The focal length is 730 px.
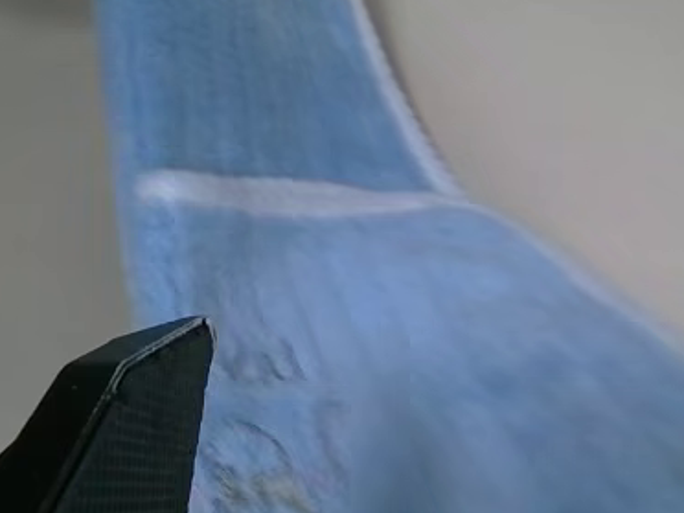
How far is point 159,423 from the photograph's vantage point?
0.083 metres

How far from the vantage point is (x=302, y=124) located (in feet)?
0.894

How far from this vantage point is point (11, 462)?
0.066 meters

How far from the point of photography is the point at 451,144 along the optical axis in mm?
283

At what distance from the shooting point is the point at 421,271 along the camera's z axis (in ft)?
0.690

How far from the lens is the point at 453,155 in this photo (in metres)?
0.279

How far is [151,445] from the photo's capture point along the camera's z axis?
81mm

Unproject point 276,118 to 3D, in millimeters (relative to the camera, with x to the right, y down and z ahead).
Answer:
(-23, -50, 273)

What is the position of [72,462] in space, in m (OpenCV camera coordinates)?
(-0.024, 0.018, 0.065)

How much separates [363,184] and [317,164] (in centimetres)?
1.9

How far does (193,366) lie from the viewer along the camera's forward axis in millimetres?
97

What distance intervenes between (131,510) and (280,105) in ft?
0.720

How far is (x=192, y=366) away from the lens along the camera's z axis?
0.315ft

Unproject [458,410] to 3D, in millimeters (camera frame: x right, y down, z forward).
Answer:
(28, 37, 171)
